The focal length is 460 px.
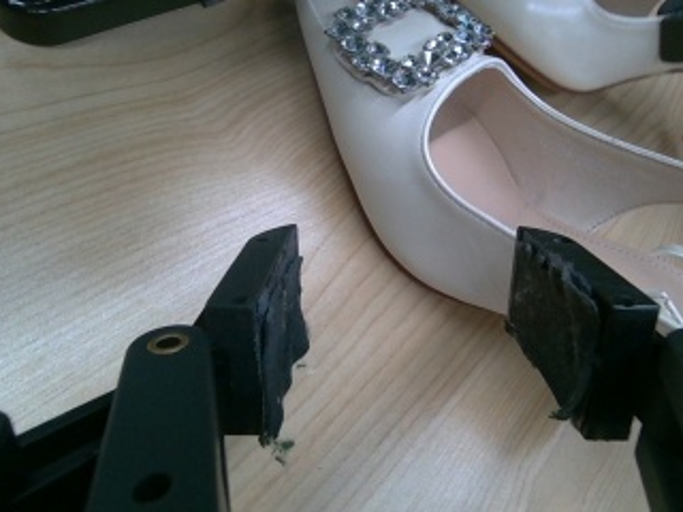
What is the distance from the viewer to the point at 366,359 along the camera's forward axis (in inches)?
6.07

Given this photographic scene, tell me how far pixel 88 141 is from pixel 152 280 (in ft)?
0.157

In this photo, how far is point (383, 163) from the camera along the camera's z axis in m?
0.152

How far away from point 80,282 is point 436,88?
0.400ft

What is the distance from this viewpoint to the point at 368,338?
15.7 cm

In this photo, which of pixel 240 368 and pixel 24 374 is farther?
pixel 24 374

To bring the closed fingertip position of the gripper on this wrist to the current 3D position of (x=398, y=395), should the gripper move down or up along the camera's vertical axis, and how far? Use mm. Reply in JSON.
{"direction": "down", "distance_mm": 41}

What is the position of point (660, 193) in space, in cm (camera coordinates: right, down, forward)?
(10.8, -2.1, 15.1)

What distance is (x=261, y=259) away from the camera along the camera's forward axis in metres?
0.089

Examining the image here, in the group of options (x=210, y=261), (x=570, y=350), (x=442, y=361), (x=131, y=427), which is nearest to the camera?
(x=131, y=427)

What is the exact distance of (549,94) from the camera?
248 mm

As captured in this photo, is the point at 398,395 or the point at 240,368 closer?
the point at 240,368

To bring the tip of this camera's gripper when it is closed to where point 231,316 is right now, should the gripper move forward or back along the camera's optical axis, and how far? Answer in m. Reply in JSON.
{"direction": "back", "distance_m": 0.039}

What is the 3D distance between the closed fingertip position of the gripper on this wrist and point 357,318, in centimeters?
4.9

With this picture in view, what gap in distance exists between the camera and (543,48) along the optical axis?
21.3cm

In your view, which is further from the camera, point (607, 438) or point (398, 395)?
point (398, 395)

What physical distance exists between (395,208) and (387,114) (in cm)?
3.1

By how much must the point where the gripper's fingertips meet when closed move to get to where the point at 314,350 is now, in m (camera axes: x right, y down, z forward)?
(-0.023, 0.024, 0.037)

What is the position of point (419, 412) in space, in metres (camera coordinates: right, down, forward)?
(0.026, 0.053, 0.155)

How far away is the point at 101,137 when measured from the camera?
145mm

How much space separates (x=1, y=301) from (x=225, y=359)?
3.24 inches

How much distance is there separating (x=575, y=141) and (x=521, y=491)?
0.415ft

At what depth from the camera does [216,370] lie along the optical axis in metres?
0.075

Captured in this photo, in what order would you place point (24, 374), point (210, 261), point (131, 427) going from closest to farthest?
point (131, 427) < point (24, 374) < point (210, 261)

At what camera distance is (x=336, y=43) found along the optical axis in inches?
6.00

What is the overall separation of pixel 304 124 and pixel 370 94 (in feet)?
0.113

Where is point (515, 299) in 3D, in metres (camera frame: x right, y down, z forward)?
(0.039, 0.010, 0.102)
